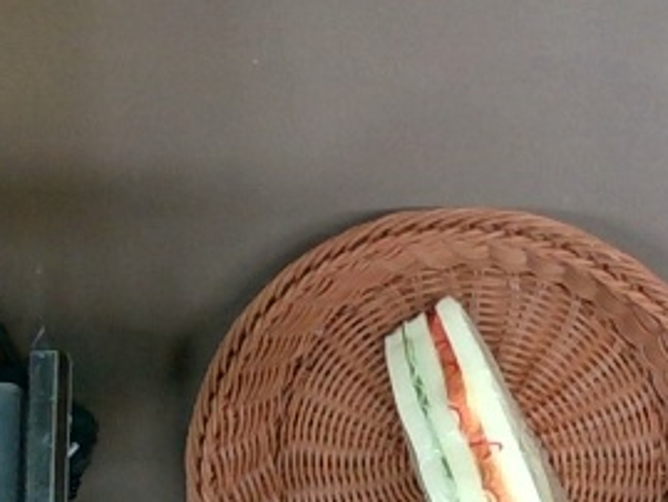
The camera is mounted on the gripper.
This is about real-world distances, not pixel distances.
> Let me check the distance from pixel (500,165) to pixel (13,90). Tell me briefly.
Close to 268 mm.
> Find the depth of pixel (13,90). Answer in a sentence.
It's about 555 mm away.
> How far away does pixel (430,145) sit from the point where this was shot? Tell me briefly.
About 515 mm from the camera.
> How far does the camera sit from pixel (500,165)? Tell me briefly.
Somewhere near 509 mm.
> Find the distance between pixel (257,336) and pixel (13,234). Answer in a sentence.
I'd say 167 mm.
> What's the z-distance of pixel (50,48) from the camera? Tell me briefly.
About 547 mm from the camera.
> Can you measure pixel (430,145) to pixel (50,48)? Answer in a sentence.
It comes to 212 mm.
